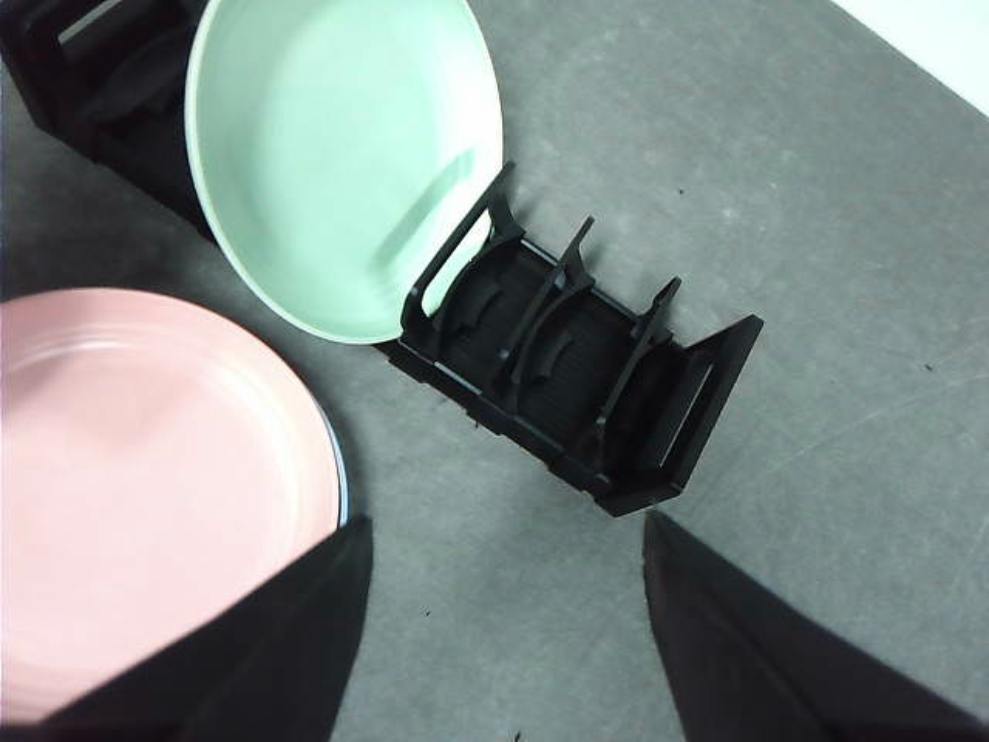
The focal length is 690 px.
need the TCP aimed at the green plate located at 345,116, camera frame up or down?
Answer:
Up.
What's the fingertip-to-target distance if the target is the pink plate located at 170,464?
Answer:
About 28.2 cm.
gripper to the green plate located at 345,116: go left or go right?
Answer:
Left.
